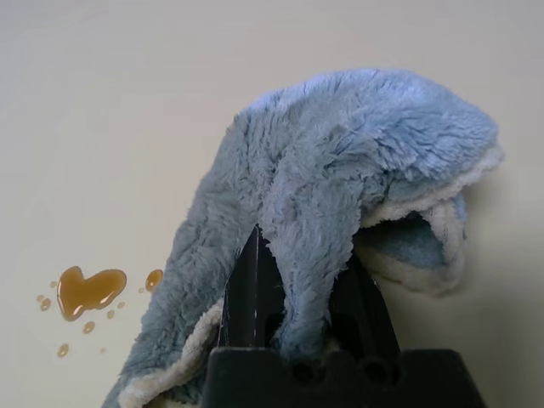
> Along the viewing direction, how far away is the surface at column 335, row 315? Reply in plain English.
From the viewpoint of this photo, the surface at column 335, row 315 is 8.1cm away.
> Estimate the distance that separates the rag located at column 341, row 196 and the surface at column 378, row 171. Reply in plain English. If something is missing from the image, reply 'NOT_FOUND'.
A string stretched from the rag located at column 341, row 196 to the surface at column 378, row 171 would measure 1.3cm.
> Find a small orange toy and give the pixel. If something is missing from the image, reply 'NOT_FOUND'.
NOT_FOUND
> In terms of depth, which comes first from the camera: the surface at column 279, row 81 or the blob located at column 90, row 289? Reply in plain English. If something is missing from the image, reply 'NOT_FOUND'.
Depth-wise, of the surface at column 279, row 81 and the blob located at column 90, row 289, the nearer is the blob located at column 90, row 289.
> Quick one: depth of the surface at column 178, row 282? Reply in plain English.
Looking through the camera, the surface at column 178, row 282 is about 10.7cm away.
